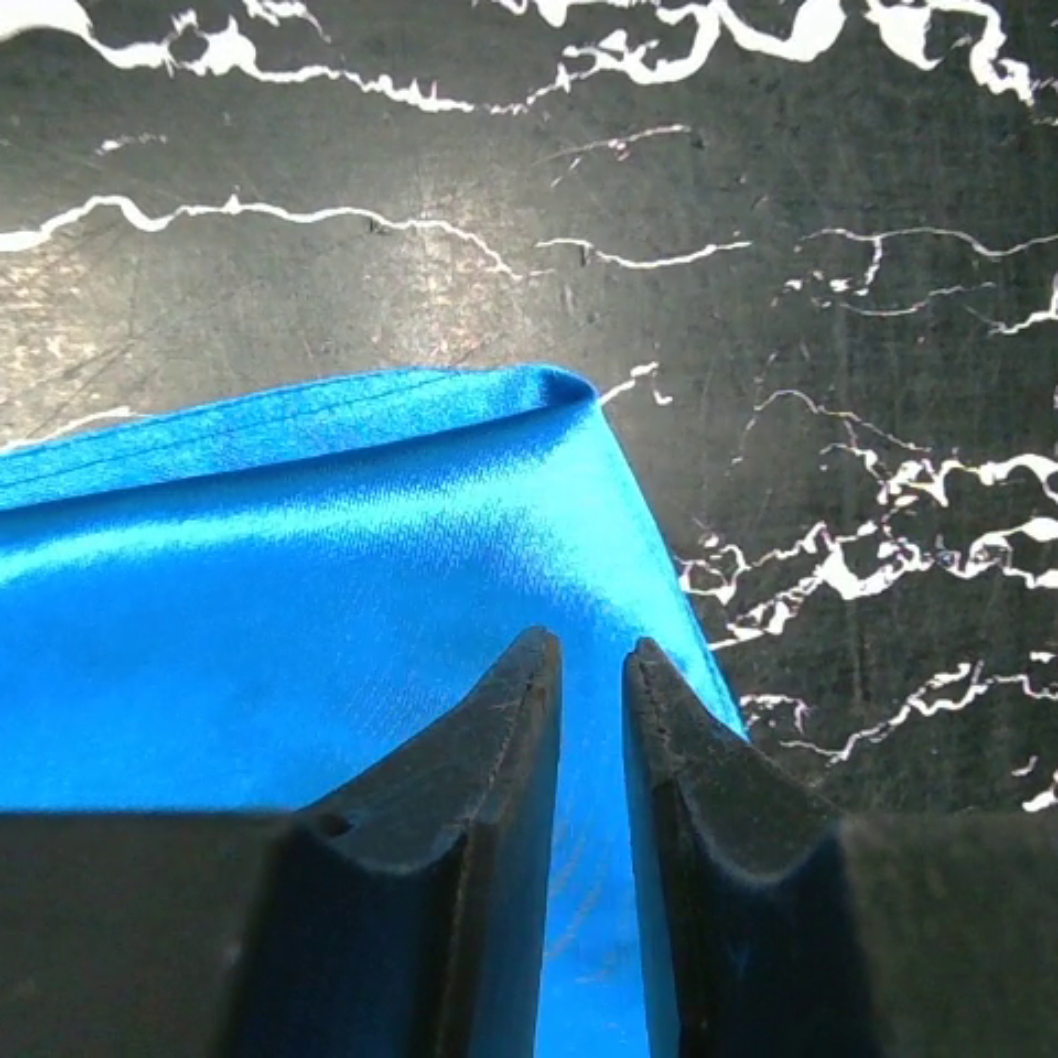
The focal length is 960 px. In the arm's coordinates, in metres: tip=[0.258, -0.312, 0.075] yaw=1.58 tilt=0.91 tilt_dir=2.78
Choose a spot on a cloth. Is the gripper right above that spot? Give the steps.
Cloth: at (148, 616)
Going straight down, the gripper lands at: (478, 611)
Error right in the image ~ -0.063 m
Error up in the image ~ 0.002 m
Image right, in the arm's axes = (cos(yaw), sin(yaw)) = (cos(1.58), sin(1.58)) = (-0.009, 1.000)
Image up, in the arm's axes = (-sin(yaw), cos(yaw)) = (-1.000, -0.009)
Move = error right * image right + error up * image up = -0.063 * (-0.009, 1.000) + 0.002 * (-1.000, -0.009) = (-0.001, -0.063) m
New position = tip + move = (0.258, -0.312) + (-0.001, -0.063) = (0.257, -0.375) m
Distance to move = sqrt((-0.001)**2 + (-0.063)**2) = 0.063 m
Lined up (within 0.02 m)? 0.063 >= 0.02, so no
